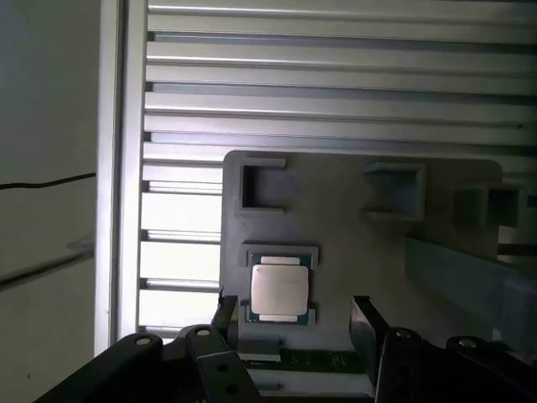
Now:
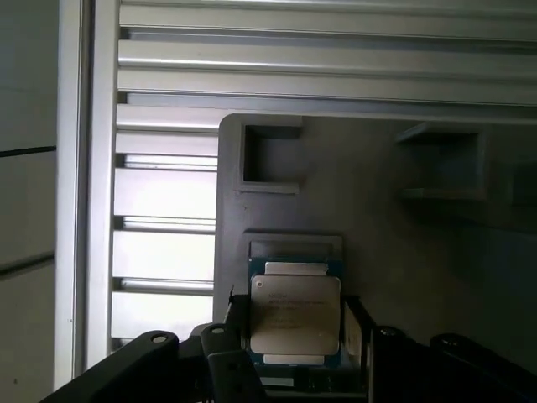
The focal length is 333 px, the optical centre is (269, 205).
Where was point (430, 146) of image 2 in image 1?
[389, 176]
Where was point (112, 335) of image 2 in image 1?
[140, 323]
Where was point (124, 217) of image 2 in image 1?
[149, 231]
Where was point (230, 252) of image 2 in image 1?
[232, 259]
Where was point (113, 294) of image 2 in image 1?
[140, 291]
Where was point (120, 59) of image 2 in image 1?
[146, 106]
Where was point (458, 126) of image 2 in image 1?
[404, 166]
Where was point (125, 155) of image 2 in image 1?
[150, 182]
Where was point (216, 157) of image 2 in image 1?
[221, 184]
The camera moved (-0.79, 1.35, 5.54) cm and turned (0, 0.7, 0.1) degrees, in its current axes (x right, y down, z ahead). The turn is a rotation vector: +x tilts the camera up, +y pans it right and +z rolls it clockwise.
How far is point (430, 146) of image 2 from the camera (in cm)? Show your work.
Same point in image 1: (389, 176)
Lens distortion: small
Without the rotation = (389, 176) rotated by (0, -0.7, -0.1) degrees = (384, 176)
Parallax in x = 384 − 430 = -46 px
Pixels from centre = 384 − 269 = 115 px
Depth = (focal length × move right − pixels from centre × move ahead) ÷ parallax = (333 × (-0.79) − 115 × 5.54) ÷ (-46) = (-263.07 − 637.1) ÷ (-46) = -900.17 ÷ (-46) = 19.6 cm
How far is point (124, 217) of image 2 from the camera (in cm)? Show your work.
Same point in image 1: (149, 231)
Lens distortion: small
Without the rotation = (149, 231) rotated by (0, -0.7, -0.1) degrees = (144, 231)
Parallax in x = 144 − 124 = 20 px
Pixels from centre = 144 − 269 = -125 px
Depth = (focal length × move right − pixels from centre × move ahead) ÷ parallax = (333 × (-0.79) − (-125) × 5.54) ÷ 20 = (-263.07 − (-692.5)) ÷ 20 = 429.43 ÷ 20 = 21.5 cm
